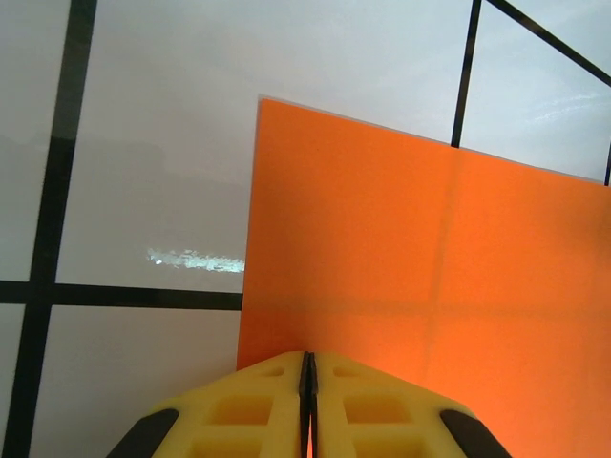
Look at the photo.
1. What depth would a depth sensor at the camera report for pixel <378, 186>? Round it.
roughly 10 cm
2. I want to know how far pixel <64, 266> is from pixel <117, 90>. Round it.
roughly 3 cm
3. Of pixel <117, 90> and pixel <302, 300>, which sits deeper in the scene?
pixel <302, 300>
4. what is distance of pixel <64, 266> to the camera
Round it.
roughly 7 cm
